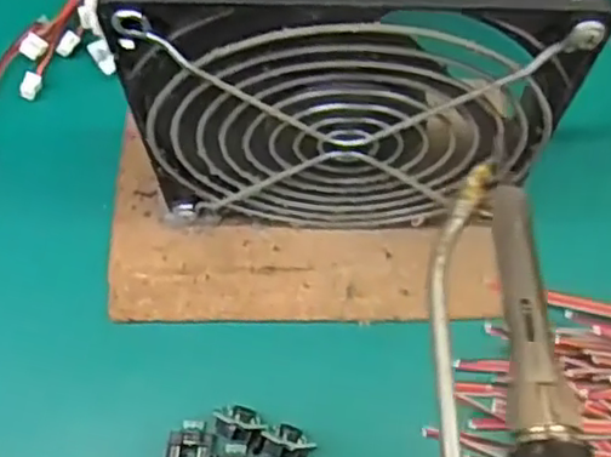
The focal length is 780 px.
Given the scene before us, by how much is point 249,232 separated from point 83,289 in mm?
61

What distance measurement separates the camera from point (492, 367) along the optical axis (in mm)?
262

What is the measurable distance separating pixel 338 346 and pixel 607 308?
0.314 feet

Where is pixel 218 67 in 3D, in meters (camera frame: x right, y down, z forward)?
(-0.021, -0.040, 0.192)

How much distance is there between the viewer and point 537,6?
0.579 ft

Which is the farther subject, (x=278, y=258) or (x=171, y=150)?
(x=278, y=258)

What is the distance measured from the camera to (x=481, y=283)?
0.28 m

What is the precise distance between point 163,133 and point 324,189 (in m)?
0.06

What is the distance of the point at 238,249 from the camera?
280 mm

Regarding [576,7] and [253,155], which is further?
[253,155]

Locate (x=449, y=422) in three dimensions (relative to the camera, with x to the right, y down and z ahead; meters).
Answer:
(0.026, 0.035, 0.142)

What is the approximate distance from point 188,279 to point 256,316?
0.090ft

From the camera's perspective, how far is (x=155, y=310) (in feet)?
0.89

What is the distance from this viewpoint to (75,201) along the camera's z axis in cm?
28.9

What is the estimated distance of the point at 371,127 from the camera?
0.22m

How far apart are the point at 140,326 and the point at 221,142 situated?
80 millimetres

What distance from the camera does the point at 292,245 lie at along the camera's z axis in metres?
0.28

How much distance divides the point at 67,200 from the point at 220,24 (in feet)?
0.43

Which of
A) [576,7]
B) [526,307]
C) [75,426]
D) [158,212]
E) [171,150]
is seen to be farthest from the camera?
[158,212]

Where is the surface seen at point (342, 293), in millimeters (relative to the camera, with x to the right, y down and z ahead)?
(13, 23, 273)

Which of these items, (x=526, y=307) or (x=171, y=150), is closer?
(x=526, y=307)

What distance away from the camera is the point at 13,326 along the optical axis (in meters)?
0.27

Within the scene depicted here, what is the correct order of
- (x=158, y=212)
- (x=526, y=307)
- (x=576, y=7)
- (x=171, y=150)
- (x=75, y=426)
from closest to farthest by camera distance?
(x=526, y=307) < (x=576, y=7) < (x=171, y=150) < (x=75, y=426) < (x=158, y=212)
